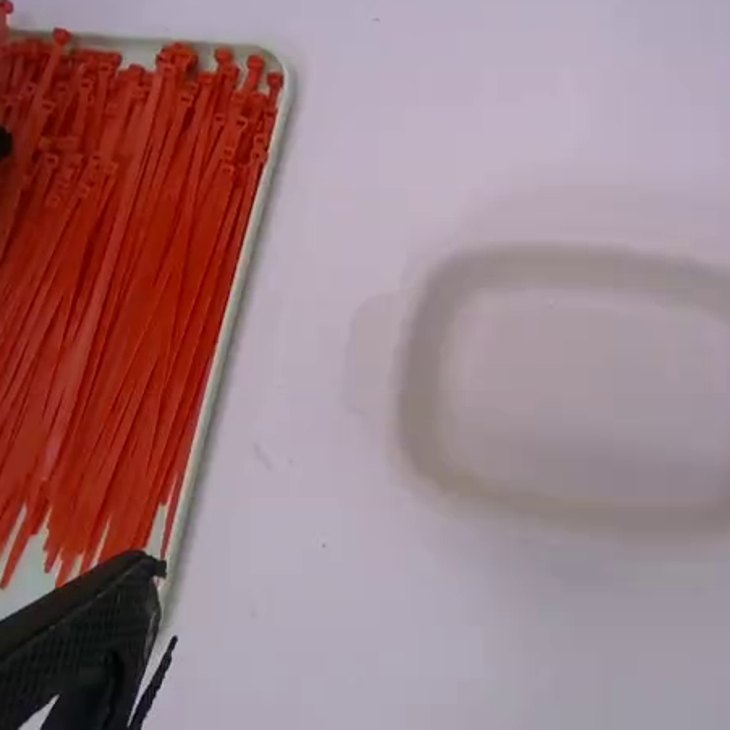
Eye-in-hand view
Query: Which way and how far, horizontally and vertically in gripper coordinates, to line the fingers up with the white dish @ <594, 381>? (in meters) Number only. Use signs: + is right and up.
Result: +0.069, -0.087
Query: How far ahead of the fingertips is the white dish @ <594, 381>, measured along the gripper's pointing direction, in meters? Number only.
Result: 0.221
